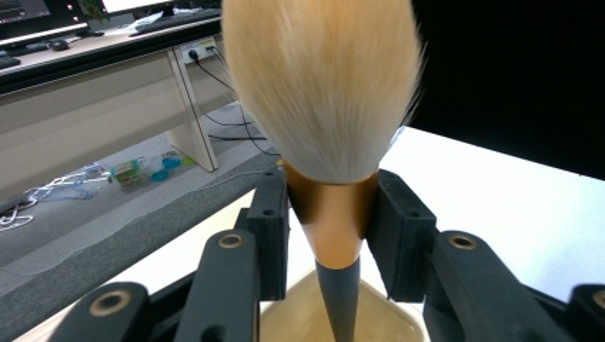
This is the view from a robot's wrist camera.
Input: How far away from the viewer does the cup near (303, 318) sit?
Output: 8.1in
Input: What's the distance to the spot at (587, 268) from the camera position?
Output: 11.3in
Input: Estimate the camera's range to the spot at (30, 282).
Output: 48.9in
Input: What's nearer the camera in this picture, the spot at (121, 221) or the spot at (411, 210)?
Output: the spot at (411, 210)
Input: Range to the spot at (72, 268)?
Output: 50.4in
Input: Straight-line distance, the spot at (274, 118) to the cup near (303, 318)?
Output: 6.8in
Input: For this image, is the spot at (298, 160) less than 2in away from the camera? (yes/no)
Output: no
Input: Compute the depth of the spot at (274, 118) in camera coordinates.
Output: 2.9in
